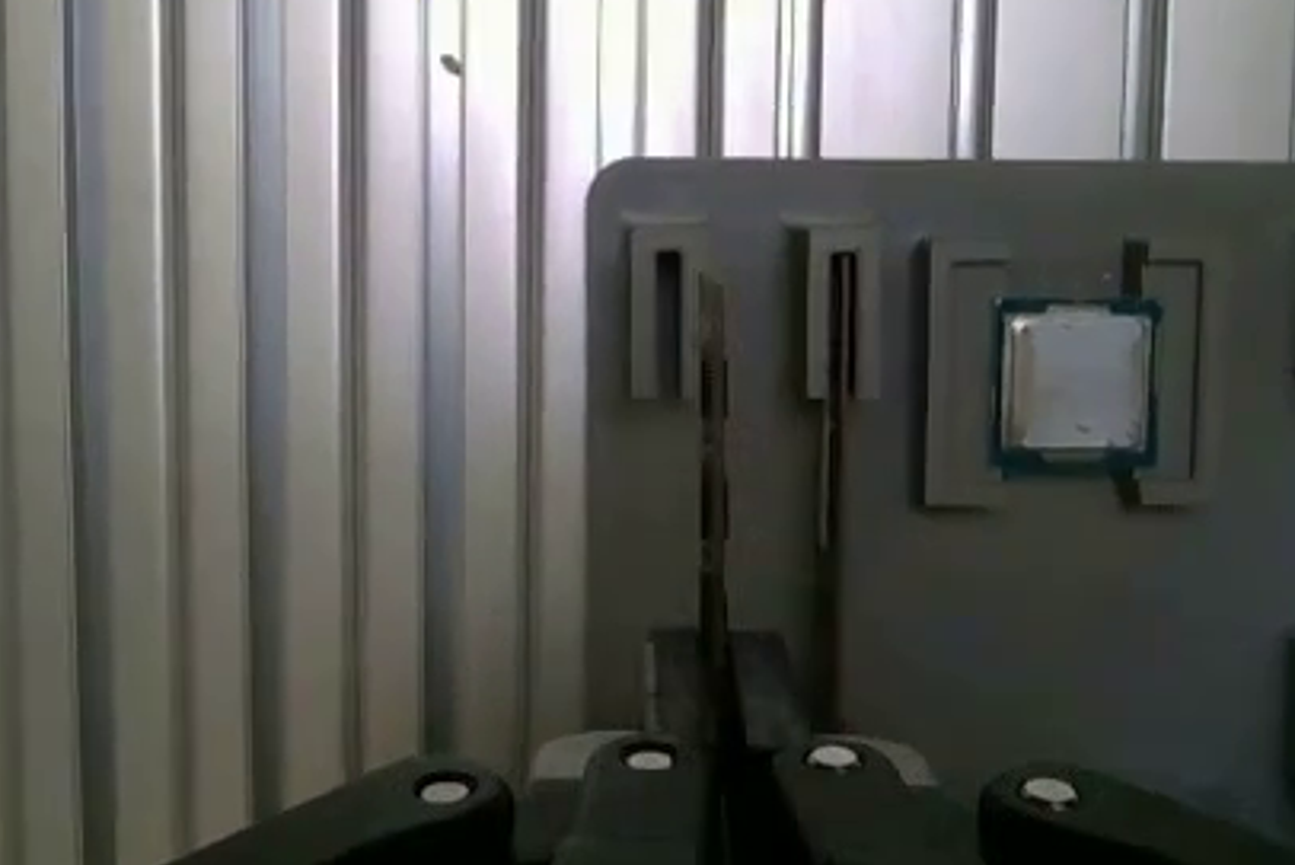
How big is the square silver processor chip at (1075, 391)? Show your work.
Actual size ≈ 3.3 cm
Edges: (1073, 458), (1078, 305)
Size in pixels = sqrt((1078 - 1073)^2 + (458 - 305)^2) = 153 px
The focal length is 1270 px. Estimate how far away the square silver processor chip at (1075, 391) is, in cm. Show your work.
Depth = focal length * actual size / size in pixels = 1270 * 3.3 / 153 = 27.4 cm
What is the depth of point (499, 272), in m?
0.284
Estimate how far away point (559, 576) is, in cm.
28.8
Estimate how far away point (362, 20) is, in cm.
27.9
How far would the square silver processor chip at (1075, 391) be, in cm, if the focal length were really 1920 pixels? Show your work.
Depth = focal length * actual size / size in pixels = 1920 * 3.3 / 153 = 41.4 cm
